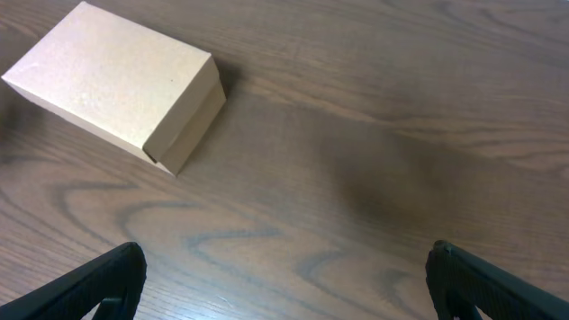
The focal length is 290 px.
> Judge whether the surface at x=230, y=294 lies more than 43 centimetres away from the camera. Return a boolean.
false
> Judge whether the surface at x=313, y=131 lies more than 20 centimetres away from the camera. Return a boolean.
true
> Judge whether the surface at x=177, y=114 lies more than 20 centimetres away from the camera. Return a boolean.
true
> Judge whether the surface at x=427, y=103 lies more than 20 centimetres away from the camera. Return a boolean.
true
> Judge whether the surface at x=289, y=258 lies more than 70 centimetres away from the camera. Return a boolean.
false
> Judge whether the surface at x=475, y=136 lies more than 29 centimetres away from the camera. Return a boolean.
true
